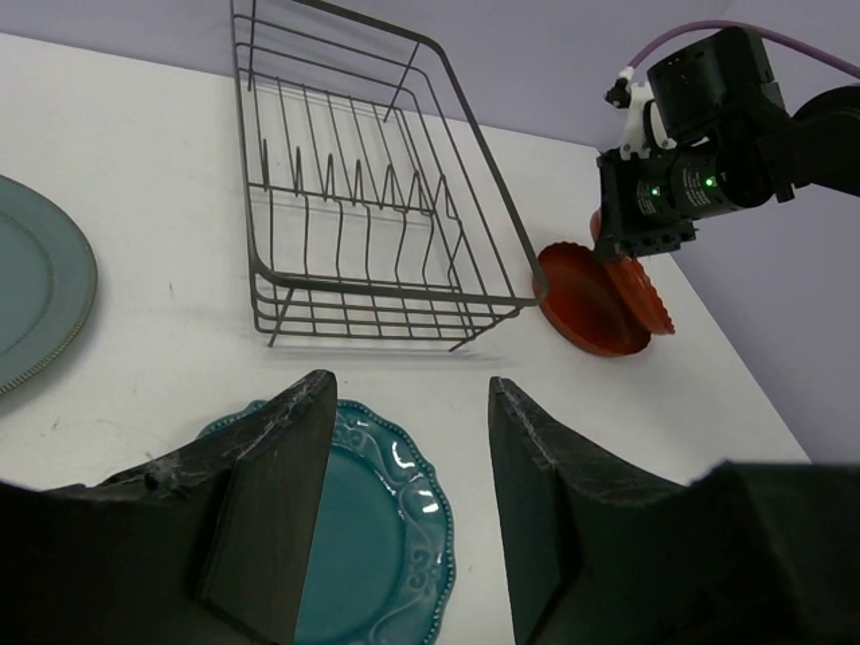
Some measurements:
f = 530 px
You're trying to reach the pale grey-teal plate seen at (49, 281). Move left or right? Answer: left
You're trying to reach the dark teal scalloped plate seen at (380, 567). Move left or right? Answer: left
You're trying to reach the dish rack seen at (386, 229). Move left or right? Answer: left
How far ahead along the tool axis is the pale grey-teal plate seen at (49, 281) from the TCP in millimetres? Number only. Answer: 181
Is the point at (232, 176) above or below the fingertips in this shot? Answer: above
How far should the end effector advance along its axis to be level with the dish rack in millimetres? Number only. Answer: 367
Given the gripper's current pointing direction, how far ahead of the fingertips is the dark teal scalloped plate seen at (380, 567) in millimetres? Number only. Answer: 22
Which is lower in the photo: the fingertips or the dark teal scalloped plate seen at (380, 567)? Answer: the dark teal scalloped plate seen at (380, 567)
